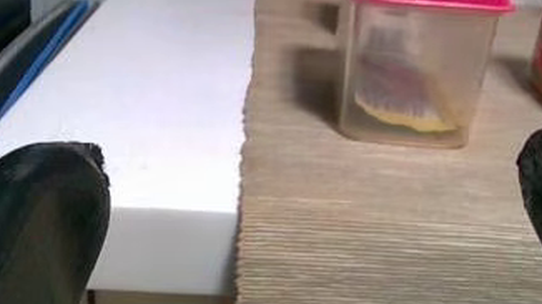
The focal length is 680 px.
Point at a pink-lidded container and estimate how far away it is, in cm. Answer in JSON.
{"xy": [419, 14], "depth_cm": 25.7}
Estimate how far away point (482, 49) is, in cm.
26.3
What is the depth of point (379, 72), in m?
0.271
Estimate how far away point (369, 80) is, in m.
0.273
